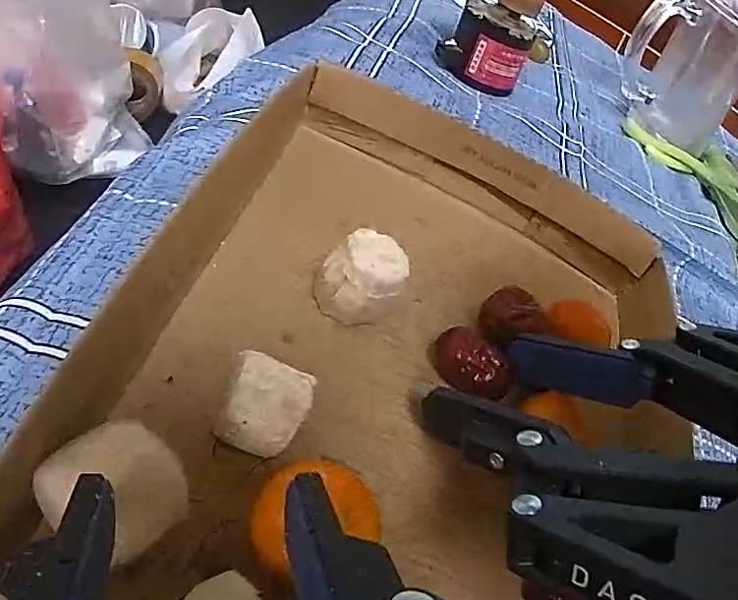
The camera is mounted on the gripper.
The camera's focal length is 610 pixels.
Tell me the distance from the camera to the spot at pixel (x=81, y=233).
21.0cm.

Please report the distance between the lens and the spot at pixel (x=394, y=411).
20.5cm.

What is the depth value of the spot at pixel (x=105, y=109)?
63.7cm.

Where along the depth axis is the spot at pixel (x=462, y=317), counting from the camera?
25.0cm.

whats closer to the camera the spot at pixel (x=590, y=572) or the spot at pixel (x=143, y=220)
The spot at pixel (x=590, y=572).

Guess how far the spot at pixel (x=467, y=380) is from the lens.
20.9cm.

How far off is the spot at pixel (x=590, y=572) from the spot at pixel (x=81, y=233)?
20.3cm.

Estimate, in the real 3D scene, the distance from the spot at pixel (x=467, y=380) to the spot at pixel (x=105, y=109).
60.0cm.

